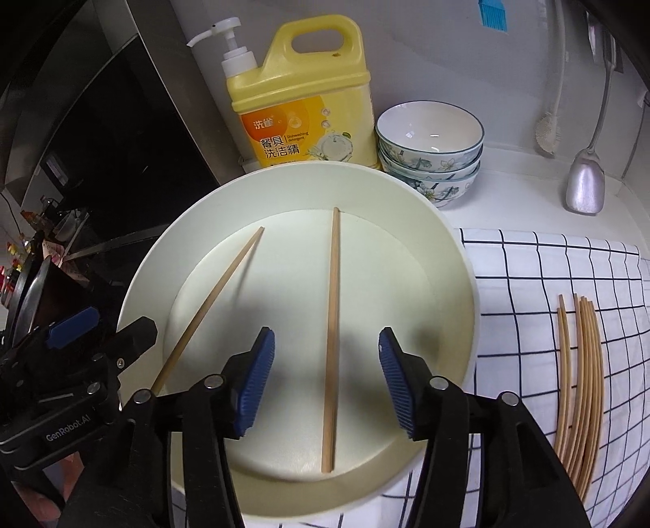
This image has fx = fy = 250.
what is distance between the spot at pixel x=226, y=280 and the spot at pixel x=398, y=136
[centimetres] Tell me briefly. Answer: Estimated: 23.5 cm.
Tell me the distance from the viewpoint to the checked cloth at x=528, y=284. [centimetres] Tell me briefly. Not visible? Then just say can't see it. Answer: Roughly 19.2 cm.
